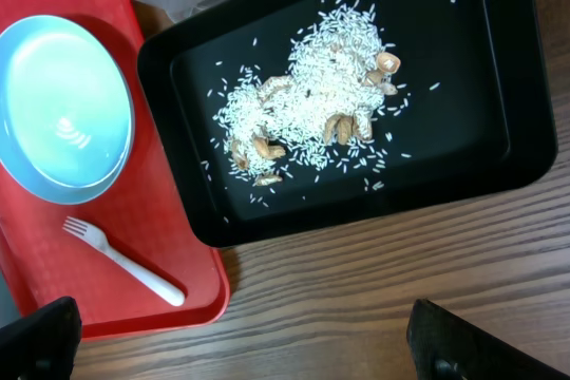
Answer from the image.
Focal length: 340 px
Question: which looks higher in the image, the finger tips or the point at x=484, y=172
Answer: The point at x=484, y=172.

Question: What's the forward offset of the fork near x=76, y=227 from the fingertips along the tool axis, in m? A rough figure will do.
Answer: 0.26 metres.

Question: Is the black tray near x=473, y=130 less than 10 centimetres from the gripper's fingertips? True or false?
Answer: False.

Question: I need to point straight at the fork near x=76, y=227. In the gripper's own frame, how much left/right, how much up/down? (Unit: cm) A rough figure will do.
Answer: 19 centimetres left, then 13 centimetres down.

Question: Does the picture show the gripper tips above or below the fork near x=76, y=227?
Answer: Below.

